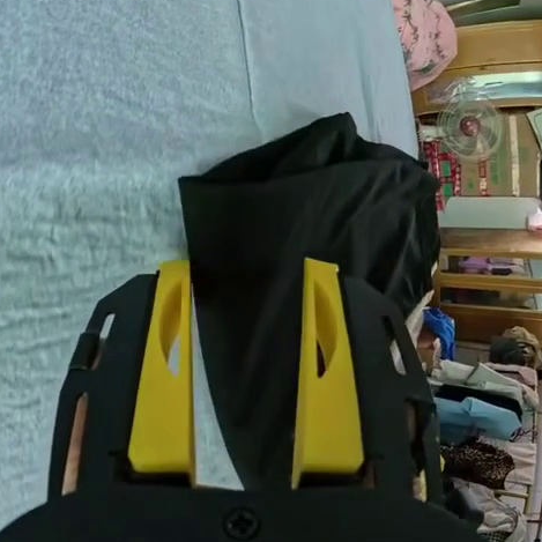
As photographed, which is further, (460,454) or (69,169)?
(460,454)

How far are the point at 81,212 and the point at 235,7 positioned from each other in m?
0.222

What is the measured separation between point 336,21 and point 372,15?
216 mm

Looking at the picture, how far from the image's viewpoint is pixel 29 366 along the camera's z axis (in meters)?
0.131

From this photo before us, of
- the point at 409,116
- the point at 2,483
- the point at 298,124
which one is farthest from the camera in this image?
the point at 409,116

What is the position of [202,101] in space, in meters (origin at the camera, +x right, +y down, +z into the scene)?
(-0.047, -0.122, 0.212)

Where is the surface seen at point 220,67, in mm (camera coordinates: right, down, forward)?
(-37, -157, 221)

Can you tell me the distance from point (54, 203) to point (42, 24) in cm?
10.1

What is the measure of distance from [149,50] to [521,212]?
3557 mm

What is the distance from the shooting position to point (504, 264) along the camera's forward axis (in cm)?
281.3

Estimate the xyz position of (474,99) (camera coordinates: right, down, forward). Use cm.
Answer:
(149.9, -122.6, 193.9)

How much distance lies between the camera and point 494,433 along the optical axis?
1558 mm

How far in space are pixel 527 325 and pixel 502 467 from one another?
74.18 inches

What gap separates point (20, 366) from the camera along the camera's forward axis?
127mm

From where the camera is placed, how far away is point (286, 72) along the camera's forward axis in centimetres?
28.8

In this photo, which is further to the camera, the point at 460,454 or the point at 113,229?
the point at 460,454

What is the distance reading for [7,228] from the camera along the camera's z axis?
0.120m

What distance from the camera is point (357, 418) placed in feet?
0.233

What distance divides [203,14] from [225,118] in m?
0.088

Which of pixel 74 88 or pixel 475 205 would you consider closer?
pixel 74 88

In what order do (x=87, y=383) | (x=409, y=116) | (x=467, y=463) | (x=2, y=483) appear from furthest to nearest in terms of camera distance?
(x=467, y=463), (x=409, y=116), (x=2, y=483), (x=87, y=383)

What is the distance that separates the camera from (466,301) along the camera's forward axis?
2992 millimetres

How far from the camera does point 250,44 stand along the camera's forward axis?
24.5cm
